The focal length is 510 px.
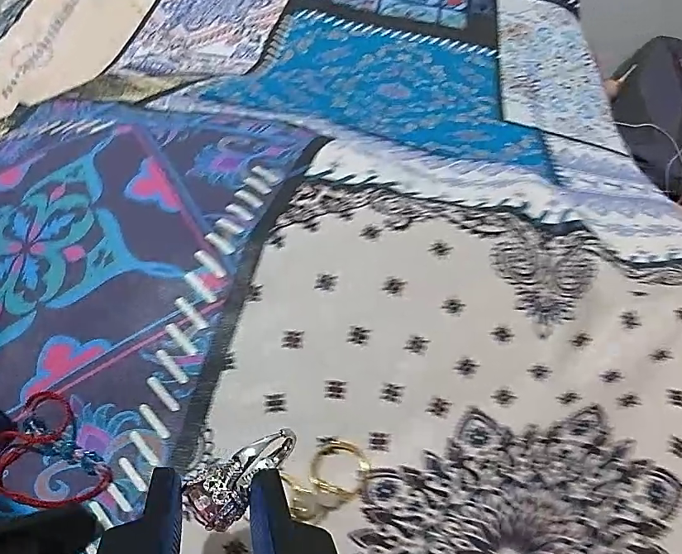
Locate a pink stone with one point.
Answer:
[224, 488]

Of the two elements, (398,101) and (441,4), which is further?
(441,4)

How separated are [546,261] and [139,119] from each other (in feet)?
0.721

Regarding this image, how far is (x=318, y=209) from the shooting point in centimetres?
20.4

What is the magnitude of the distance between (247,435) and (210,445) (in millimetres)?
13

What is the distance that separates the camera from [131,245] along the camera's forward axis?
0.189m

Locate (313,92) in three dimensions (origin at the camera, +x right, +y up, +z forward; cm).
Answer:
(-1.6, 15.1, 40.1)

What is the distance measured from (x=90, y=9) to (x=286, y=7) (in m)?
0.242

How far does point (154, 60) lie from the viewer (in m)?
0.458

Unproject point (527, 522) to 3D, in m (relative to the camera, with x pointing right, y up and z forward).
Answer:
(0.055, -0.063, 0.123)

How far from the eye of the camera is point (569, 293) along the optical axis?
182mm

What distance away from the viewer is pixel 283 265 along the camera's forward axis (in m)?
0.185

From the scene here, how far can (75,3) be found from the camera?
20.31 inches

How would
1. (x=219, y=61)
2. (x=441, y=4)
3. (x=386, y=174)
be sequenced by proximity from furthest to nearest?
(x=441, y=4) > (x=219, y=61) > (x=386, y=174)

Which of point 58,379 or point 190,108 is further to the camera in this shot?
point 190,108

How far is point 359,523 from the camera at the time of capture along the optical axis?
0.140m

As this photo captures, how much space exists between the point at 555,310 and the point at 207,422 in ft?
0.433

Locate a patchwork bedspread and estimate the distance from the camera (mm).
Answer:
(472,310), 180 mm

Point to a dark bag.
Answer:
[662, 95]

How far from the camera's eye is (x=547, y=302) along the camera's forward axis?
18.3 cm
